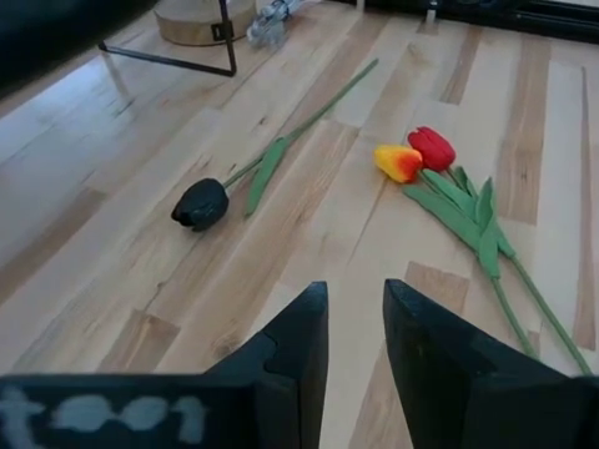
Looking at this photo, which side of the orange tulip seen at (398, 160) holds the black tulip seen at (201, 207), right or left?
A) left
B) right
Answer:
A
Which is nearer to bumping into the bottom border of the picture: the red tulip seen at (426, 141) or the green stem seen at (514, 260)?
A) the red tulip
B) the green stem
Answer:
B
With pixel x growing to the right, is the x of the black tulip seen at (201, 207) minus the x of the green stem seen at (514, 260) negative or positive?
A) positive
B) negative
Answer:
B
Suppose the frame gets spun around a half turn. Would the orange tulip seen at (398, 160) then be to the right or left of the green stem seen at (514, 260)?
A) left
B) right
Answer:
B
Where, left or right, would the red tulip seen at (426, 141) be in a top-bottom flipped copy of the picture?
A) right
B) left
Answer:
A
